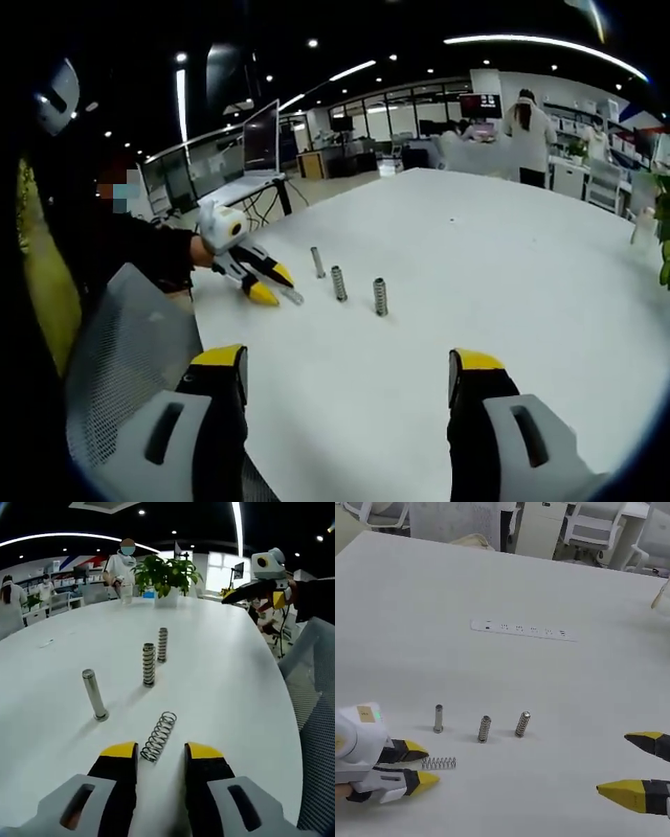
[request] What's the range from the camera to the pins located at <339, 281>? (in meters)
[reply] 0.31 meters
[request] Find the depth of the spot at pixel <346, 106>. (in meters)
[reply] 5.41 meters
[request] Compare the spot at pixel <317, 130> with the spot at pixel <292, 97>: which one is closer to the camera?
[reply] the spot at pixel <292, 97>
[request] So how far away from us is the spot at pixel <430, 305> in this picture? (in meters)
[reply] 0.29 meters
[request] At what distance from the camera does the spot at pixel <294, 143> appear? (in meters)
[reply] 5.46 meters
